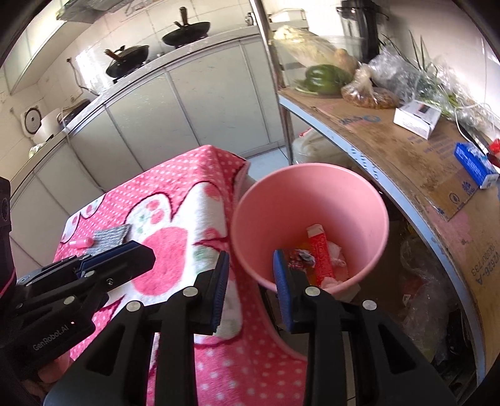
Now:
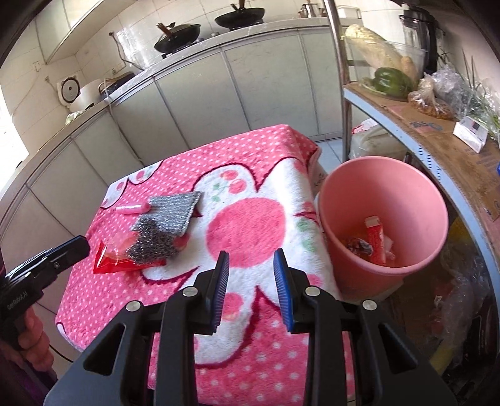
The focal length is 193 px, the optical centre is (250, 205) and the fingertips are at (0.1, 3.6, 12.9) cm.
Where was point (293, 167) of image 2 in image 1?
[202, 192]
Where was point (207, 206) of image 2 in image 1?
[133, 238]
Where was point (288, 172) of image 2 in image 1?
[197, 198]
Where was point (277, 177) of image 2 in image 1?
[188, 204]
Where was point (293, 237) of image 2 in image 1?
[190, 266]
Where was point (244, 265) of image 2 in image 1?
[155, 293]
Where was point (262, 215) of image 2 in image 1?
[172, 245]
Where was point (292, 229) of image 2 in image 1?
[190, 258]
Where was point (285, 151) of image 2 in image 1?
[200, 175]
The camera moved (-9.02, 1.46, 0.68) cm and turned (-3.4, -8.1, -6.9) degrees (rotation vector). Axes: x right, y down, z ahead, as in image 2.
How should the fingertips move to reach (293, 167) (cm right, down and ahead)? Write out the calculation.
In image 1: (202, 192)
Lens distortion: small
Without the rotation = (202, 192) rotated by (3.4, 8.1, 6.9) degrees = (232, 177)
Shift in x = 232 - 293 = -61 px
Pixels from centre = 232 - 250 = -18 px
Depth = (focal length * move right - pixels from centre * move ahead) / shift = (193 * (-9.02) - (-18) * 0.68) / (-61) = (-1740.86 - (-12.24)) / (-61) = -1728.62 / (-61) = 28.3 cm
Right of the camera = (x - centre x) * depth / focal length = (293 - 250) * 28.3 / 193 = 6.3 cm
Down from the camera = (y - centre y) * depth / focal length = (167 - 205) * 28.3 / 193 = -5.6 cm
Offset = (right, down, depth) - fingertips = (6.3, -5.6, 28.3) - (0.1, 3.6, 12.9) = (6.2, -9.2, 15.4) cm
Between the fingers? no
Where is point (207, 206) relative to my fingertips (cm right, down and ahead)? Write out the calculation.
In image 1: (133, 238)
Lens distortion: too large to triangulate
Estimated depth: about 29.4 cm
Right of the camera: about -6.7 cm
Down from the camera: about 0.1 cm
Offset = (right, down, depth) - fingertips = (-6.7, 0.1, 29.4) - (0.1, 3.6, 12.9) = (-6.8, -3.5, 16.5) cm
Between the fingers? no
